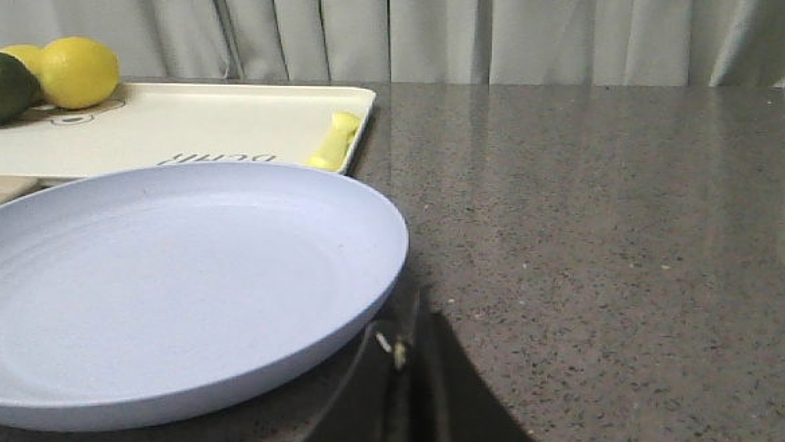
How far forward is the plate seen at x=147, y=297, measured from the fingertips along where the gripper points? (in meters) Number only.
0.19
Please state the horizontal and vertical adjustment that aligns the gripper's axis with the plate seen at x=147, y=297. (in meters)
left: 0.13, down: 0.09
